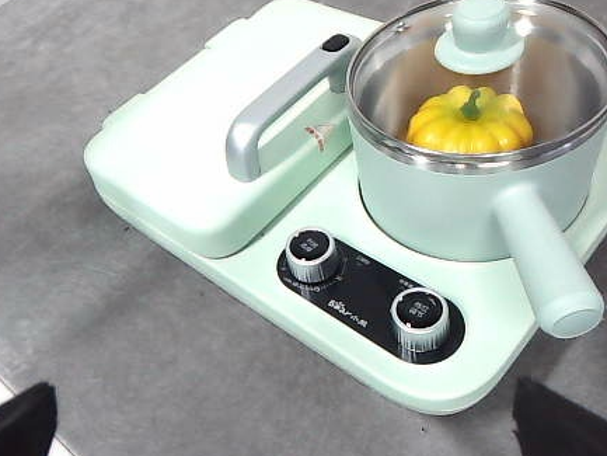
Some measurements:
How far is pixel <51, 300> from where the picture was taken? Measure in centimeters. The distance from the camera to pixel <51, 300> is 51.3 cm.
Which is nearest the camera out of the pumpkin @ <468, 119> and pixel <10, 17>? Depth-wise, of the pumpkin @ <468, 119> and pixel <10, 17>, the nearer is the pumpkin @ <468, 119>.
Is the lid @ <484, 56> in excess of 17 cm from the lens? Yes.
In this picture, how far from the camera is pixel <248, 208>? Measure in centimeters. In this image, the depth of pixel <248, 208> is roughly 43.1 cm.
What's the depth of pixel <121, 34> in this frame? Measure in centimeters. The z-distance from the camera to pixel <121, 34> is 76.4 cm.
